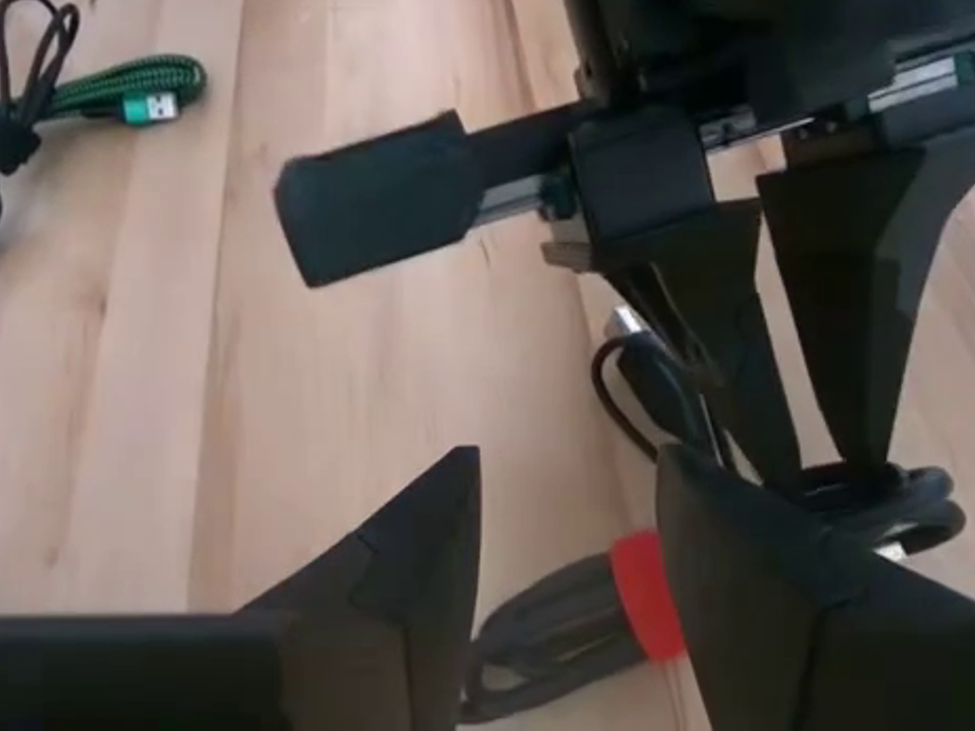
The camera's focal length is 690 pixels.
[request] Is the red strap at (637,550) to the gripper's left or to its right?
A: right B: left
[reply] A
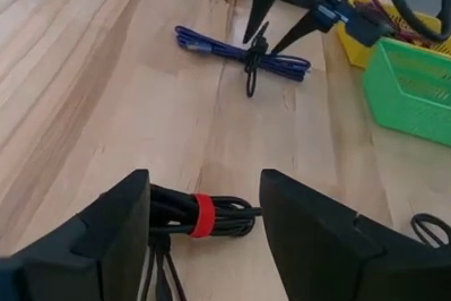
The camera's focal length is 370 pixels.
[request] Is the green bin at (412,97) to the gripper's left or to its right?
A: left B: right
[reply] B
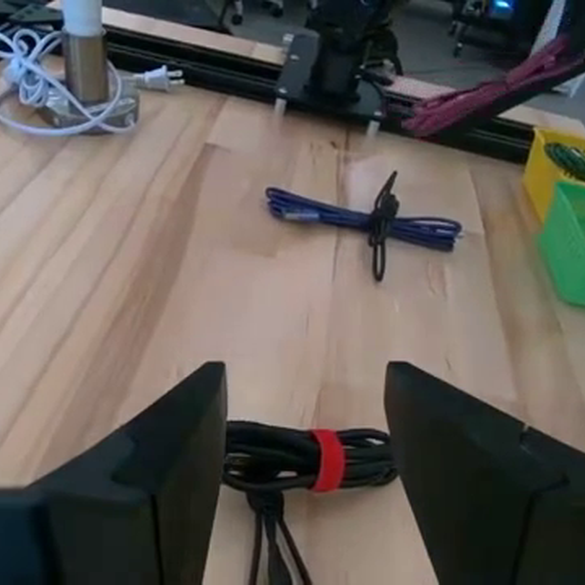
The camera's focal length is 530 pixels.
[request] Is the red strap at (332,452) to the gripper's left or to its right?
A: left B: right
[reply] B
